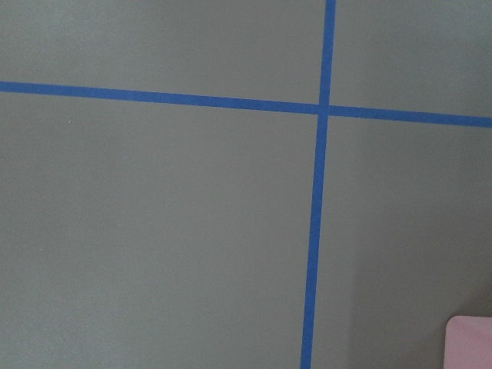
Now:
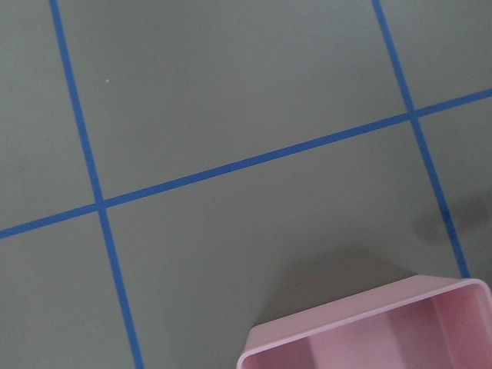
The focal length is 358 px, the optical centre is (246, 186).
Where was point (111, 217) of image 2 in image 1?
[331, 129]
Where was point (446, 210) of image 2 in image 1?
out of view
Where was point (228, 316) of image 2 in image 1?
[428, 293]
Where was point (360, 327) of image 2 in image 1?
out of view
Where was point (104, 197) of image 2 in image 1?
[330, 103]
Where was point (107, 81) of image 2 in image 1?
out of view
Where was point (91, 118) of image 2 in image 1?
[347, 0]
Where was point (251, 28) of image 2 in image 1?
out of view
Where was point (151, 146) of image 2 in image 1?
[407, 61]
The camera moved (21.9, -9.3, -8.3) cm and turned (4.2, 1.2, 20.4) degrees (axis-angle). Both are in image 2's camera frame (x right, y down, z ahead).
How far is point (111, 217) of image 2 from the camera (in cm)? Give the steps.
In image 1: (331, 129)
Lens distortion: small
Corrected for the turn = (331, 129) rotated by (-4.2, -1.2, -20.4) degrees = (302, 131)
Shift in x = 302 - 111 = 191 px
Pixels from centre = 302 - 246 = 56 px
Depth = (focal length · move right - pixels from centre · move ahead) / shift = (358 · 21.9 - 56 · (-8.3)) / 191 = (7840.2 - (-464.8)) / 191 = 8305 / 191 = 43.5 cm
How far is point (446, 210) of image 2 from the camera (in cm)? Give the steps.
In image 1: out of view, so can't triangulate
Depth by eye ≈ 43.7 cm
